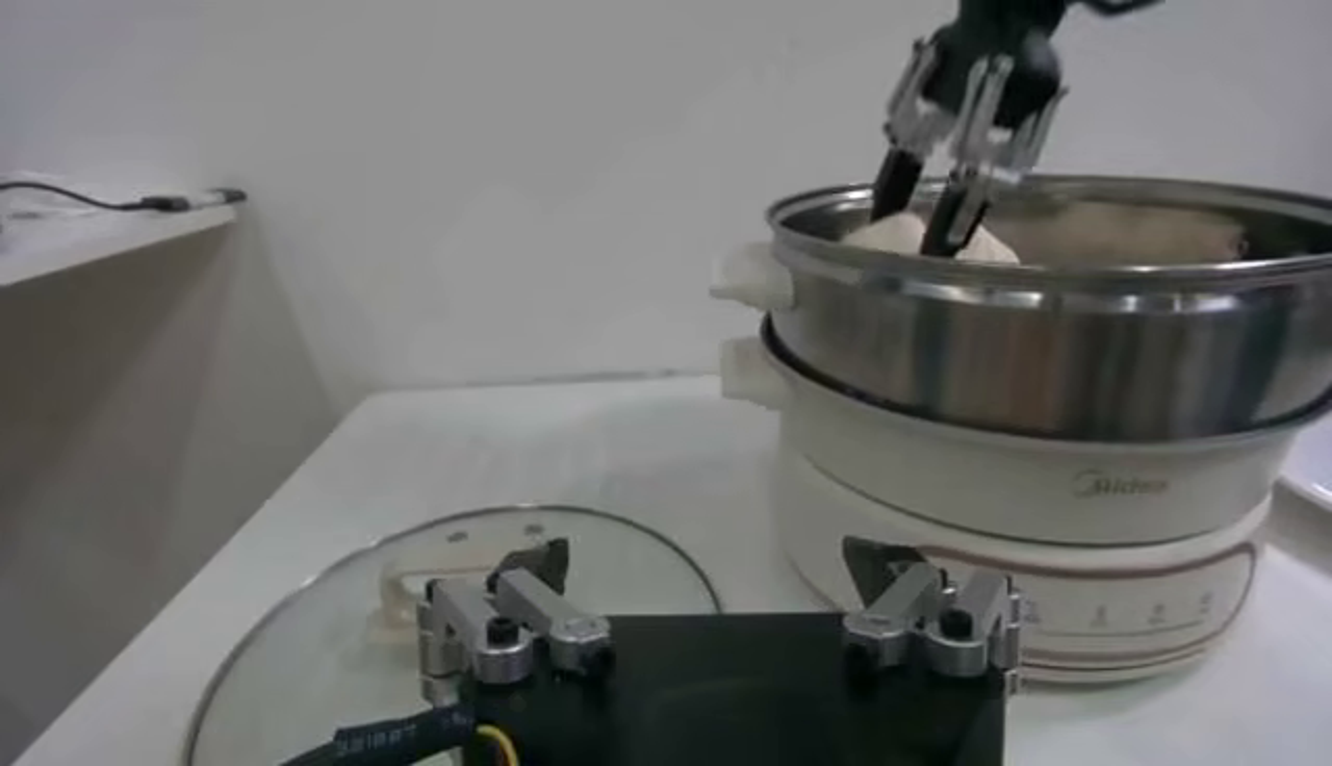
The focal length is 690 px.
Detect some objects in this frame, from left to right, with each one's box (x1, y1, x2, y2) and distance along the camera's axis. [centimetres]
1. white electric cooker: [722, 337, 1295, 683]; 30.7 cm
2. stainless steel steamer pot: [768, 177, 1332, 443]; 25.9 cm

